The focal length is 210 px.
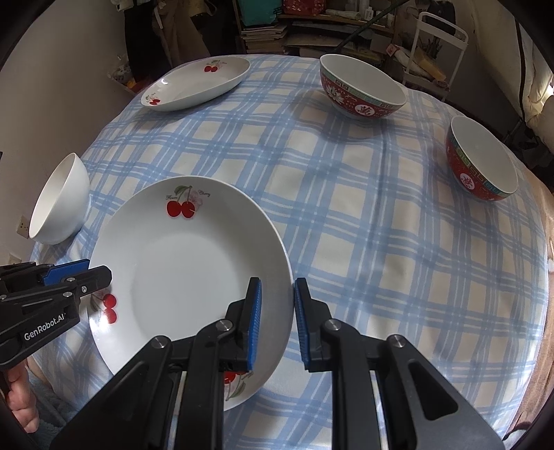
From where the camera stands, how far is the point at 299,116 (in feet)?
0.70

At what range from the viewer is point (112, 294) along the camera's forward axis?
147mm

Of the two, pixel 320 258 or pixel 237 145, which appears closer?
pixel 320 258

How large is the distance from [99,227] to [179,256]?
129mm

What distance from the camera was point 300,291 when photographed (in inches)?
4.09

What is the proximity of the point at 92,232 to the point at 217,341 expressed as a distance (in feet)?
0.78

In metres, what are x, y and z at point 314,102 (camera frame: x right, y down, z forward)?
(0.047, -0.156, 0.227)

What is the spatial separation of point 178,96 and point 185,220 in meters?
0.26

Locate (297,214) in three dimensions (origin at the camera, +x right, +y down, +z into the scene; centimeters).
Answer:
(1.7, -1.2, 17.5)

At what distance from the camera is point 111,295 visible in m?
0.15

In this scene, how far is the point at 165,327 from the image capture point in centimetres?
14.5

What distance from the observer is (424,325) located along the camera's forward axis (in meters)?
0.13

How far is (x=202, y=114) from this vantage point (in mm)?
237

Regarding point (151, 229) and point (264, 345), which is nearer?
point (264, 345)

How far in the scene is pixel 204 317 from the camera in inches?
5.78

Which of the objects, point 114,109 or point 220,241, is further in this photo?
point 114,109

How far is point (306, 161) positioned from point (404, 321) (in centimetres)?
16.3

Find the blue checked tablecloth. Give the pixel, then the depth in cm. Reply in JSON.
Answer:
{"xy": [346, 208], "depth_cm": 17.2}
